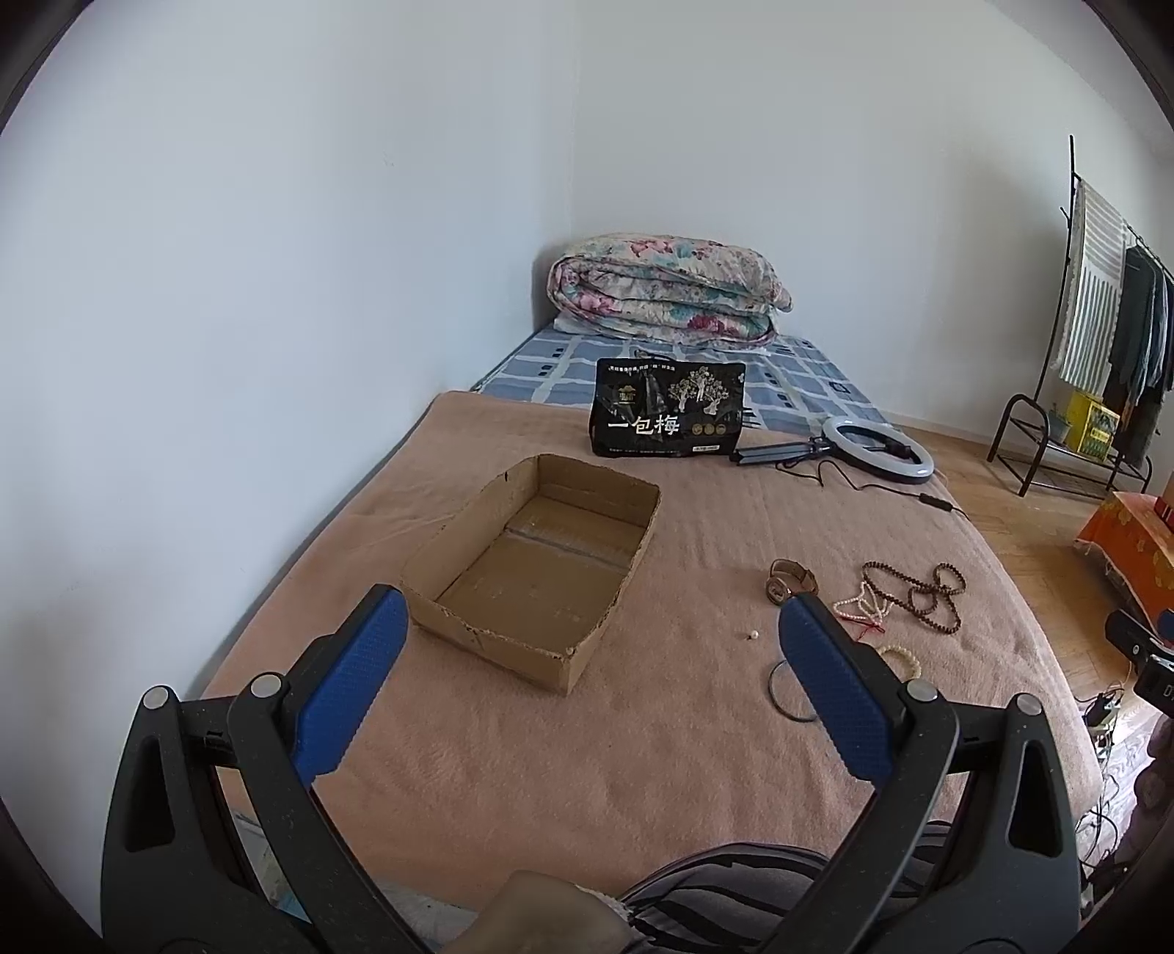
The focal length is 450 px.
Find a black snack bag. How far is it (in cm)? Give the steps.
Position in the image: (654, 405)
Endpoints: (667, 358), (667, 455)
Span in pixels = 455 - 358 = 97 px
Actual span ≈ 14.9 cm
Distance from the camera = focal length * actual span / span in pixels = 450 * 14.9 / 97 = 69.1 cm
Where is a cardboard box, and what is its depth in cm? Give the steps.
Position in the image: (523, 577)
Endpoints: (455, 515), (620, 596)
Span in pixels = sqrt((620 - 455)^2 + (596 - 515)^2) = 184 px
Actual span ≈ 18.3 cm
Distance from the camera = focal length * actual span / span in pixels = 450 * 18.3 / 184 = 44.8 cm
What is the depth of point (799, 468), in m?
0.69
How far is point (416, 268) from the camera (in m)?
0.64
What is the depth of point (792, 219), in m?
1.47
